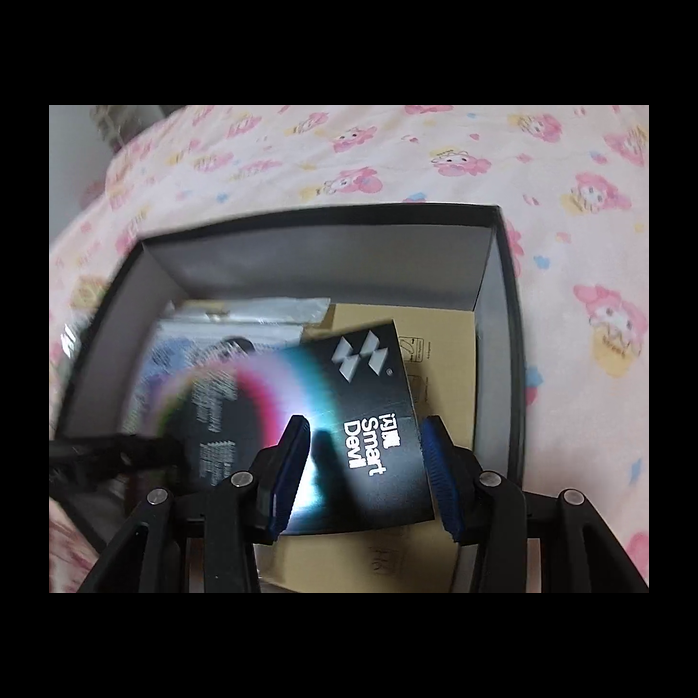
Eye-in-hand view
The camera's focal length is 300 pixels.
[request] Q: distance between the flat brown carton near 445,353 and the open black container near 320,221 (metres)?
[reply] 0.117
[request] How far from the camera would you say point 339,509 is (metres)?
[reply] 0.120
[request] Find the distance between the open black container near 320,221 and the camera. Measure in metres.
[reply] 0.167
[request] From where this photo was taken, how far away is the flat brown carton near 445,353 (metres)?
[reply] 0.191
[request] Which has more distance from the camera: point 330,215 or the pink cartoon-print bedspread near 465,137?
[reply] pink cartoon-print bedspread near 465,137
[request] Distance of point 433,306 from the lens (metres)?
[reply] 0.218
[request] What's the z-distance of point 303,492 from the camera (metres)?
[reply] 0.129
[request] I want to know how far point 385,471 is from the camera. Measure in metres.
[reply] 0.123
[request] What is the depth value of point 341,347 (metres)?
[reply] 0.155
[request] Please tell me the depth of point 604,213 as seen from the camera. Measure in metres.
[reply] 0.213
